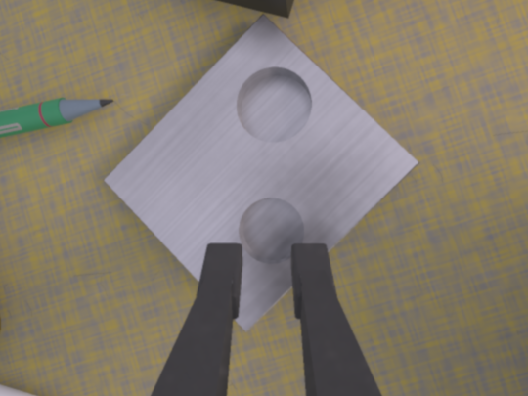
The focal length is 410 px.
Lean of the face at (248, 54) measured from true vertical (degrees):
90
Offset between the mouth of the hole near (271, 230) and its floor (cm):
1
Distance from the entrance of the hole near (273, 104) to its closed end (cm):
1
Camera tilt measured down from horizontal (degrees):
83
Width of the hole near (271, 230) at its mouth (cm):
2
